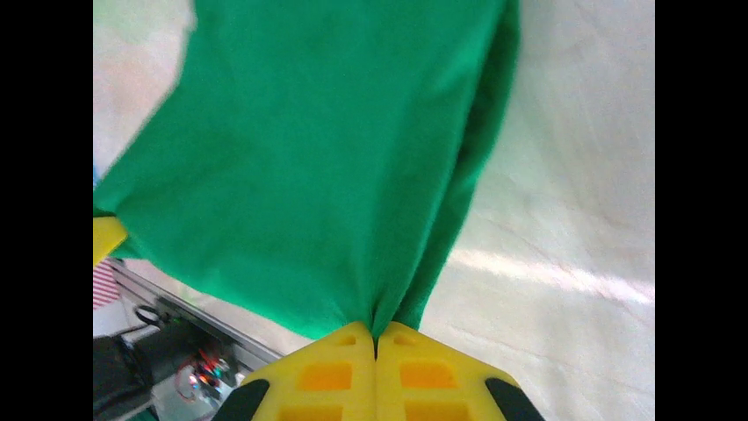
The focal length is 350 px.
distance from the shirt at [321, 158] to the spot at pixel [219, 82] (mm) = 113
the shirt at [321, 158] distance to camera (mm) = 203
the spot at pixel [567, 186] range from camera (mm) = 147
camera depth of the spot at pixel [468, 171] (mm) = 164
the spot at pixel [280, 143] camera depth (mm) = 220
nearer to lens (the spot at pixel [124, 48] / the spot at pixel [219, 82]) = spot at pixel [219, 82]
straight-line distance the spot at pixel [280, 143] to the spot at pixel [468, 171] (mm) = 121
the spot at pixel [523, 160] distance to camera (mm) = 154
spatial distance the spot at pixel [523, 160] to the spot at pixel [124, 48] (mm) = 426
